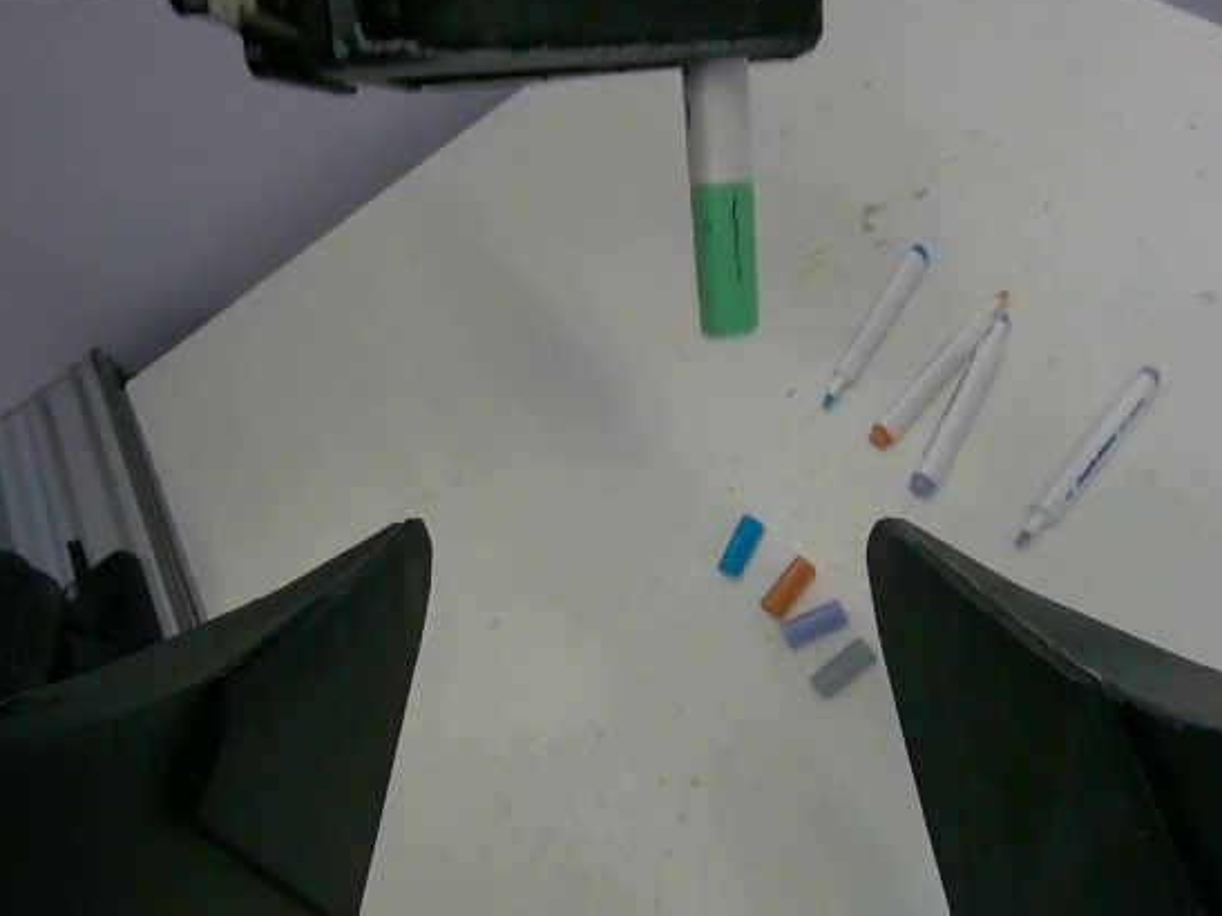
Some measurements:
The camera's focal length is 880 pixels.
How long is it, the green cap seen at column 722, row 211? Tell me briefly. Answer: 1.1 in.
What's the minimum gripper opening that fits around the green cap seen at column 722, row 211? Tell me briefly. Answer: Roughly 0.4 in.
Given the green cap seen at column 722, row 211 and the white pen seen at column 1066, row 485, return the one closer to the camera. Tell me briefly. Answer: The green cap is the nearer one.
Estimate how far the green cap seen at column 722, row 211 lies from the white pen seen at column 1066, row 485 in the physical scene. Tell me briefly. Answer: The distance is about 12.2 in.
